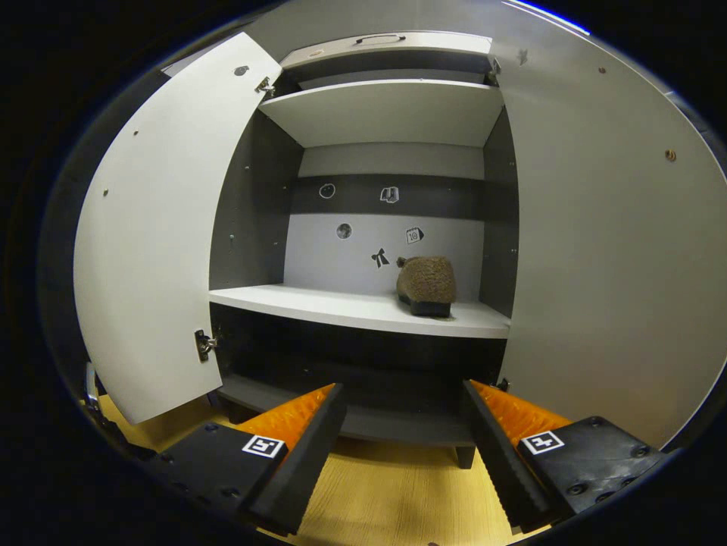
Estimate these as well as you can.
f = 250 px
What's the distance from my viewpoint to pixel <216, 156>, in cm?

31.8 cm

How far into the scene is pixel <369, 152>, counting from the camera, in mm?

575 mm

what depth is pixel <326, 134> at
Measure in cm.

54.2 cm

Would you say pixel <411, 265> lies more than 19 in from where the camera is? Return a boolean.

false

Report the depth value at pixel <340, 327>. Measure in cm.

58.8 cm

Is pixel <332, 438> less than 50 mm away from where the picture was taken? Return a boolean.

false

